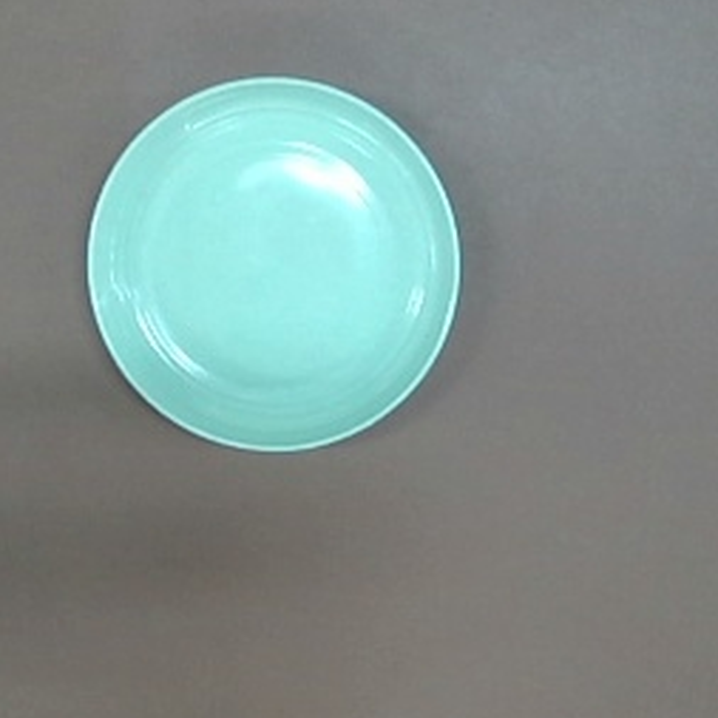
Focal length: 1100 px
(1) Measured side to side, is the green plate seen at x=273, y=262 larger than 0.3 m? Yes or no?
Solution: No.
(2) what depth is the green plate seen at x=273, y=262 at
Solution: About 60.6 cm.
